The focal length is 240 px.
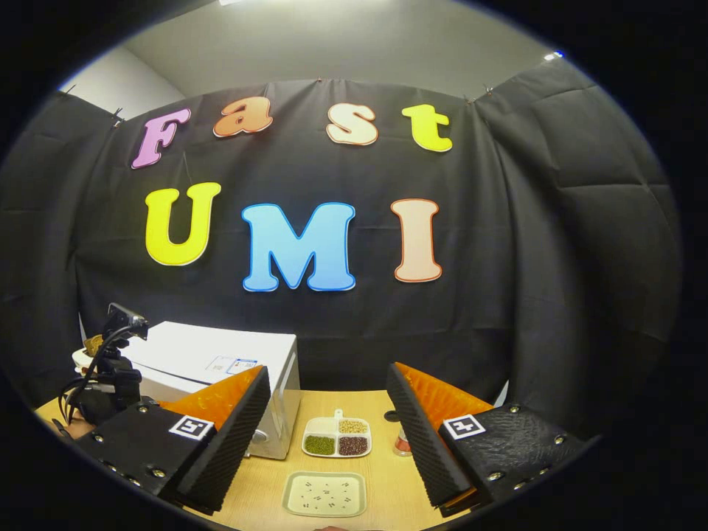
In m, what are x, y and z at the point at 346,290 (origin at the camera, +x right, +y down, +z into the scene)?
(-0.021, 0.089, 0.714)

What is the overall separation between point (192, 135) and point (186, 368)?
88.0 cm

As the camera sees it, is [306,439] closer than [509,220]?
Yes

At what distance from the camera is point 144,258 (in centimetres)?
57.4

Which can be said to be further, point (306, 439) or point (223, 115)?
point (223, 115)

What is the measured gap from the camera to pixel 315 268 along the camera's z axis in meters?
0.700

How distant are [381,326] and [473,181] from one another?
27.04 inches

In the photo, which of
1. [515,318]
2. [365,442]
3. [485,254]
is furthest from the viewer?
[485,254]

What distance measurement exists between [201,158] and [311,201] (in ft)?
1.467

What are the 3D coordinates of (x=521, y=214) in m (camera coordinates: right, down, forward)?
(0.566, -0.192, 0.621)

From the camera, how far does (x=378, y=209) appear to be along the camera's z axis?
0.727 metres

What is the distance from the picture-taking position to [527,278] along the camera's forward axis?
0.577 meters

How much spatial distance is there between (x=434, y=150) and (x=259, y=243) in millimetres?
734

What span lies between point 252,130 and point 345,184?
40.9cm

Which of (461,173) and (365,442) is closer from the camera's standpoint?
(365,442)

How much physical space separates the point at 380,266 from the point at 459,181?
0.478 meters

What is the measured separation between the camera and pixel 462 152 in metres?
0.763

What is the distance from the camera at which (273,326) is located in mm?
681

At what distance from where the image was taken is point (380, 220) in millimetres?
727

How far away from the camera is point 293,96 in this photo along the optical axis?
26.27 inches

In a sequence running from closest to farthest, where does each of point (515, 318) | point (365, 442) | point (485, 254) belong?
1. point (365, 442)
2. point (515, 318)
3. point (485, 254)

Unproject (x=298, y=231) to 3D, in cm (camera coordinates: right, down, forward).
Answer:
(-16.7, -11.6, 68.9)

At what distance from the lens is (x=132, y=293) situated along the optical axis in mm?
562
